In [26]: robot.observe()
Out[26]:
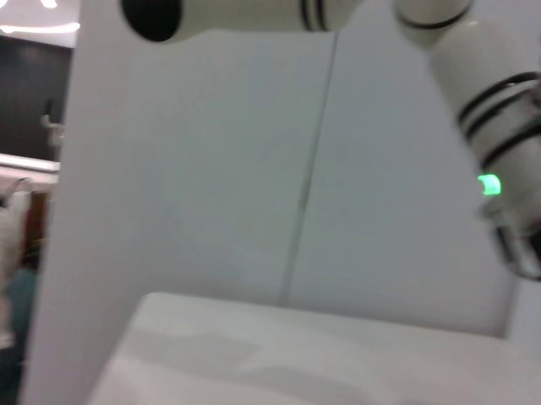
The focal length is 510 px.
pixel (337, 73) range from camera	757 millimetres.
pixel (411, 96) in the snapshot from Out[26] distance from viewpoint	777 millimetres.
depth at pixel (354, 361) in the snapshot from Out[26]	619 millimetres.
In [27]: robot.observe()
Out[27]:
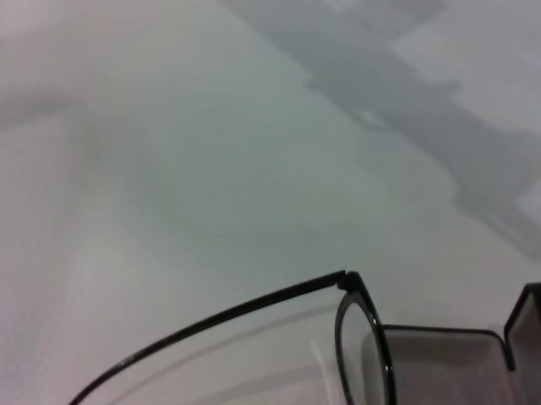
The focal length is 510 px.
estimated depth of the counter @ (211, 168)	288 millimetres.
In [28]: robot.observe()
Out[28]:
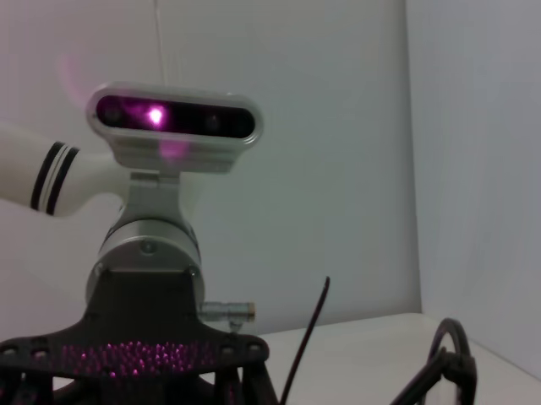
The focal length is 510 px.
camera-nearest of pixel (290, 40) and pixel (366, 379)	Pixel (366, 379).
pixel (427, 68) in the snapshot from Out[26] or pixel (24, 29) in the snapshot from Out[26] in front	Pixel (427, 68) in the snapshot from Out[26].
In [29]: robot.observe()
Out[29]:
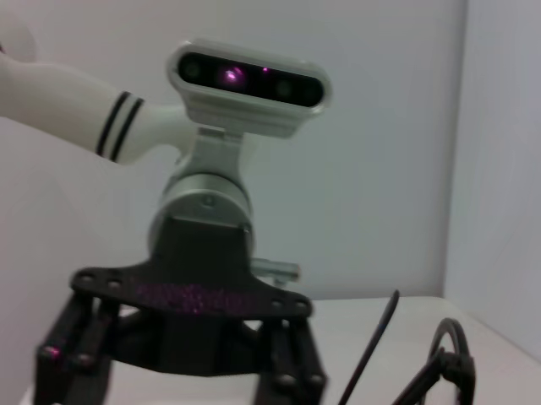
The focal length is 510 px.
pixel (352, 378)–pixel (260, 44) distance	459 millimetres.
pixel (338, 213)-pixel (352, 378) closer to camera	Pixel (352, 378).
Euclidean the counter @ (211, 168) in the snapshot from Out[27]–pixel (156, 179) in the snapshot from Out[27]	31 millimetres.
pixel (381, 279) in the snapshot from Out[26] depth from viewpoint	819 millimetres.
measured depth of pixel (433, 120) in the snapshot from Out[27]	346 millimetres.
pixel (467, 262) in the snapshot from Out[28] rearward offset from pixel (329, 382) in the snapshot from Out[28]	99 millimetres.
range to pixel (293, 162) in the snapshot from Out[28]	761 millimetres.
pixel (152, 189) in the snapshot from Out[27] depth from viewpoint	274 millimetres.
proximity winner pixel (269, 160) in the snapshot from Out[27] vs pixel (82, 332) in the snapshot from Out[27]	Pixel (82, 332) in the snapshot from Out[27].
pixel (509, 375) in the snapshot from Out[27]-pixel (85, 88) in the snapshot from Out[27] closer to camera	Pixel (509, 375) in the snapshot from Out[27].
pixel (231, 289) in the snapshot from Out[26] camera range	788 millimetres.
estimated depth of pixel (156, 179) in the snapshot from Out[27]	278 millimetres.
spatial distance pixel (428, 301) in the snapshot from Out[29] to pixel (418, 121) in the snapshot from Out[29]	293 millimetres.
